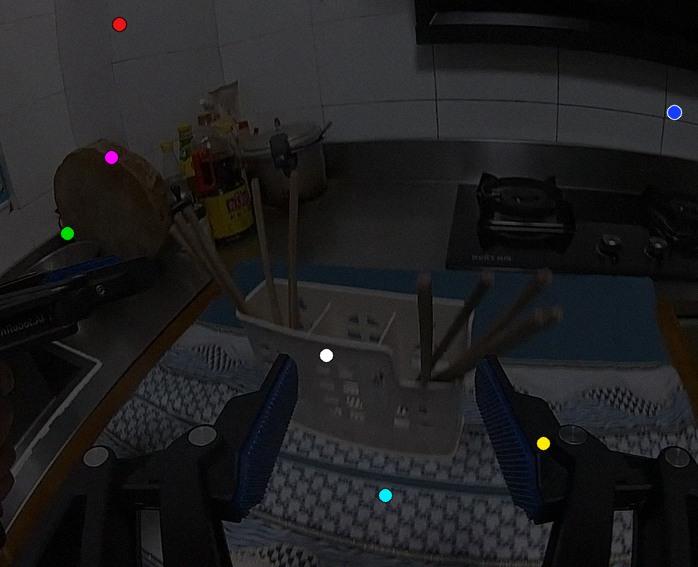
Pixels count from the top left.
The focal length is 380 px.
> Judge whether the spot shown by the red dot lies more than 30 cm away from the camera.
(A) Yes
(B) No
(A)
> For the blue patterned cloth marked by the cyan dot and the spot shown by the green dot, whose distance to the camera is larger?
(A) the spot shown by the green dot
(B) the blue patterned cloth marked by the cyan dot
(A)
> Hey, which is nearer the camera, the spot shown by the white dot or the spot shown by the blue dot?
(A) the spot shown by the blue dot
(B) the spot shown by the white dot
(B)
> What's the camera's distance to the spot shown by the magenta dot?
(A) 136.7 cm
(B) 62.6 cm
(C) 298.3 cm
(B)
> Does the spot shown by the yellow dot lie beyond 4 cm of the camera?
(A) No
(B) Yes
(B)
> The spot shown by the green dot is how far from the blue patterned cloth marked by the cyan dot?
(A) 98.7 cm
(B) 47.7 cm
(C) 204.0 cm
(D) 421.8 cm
(A)
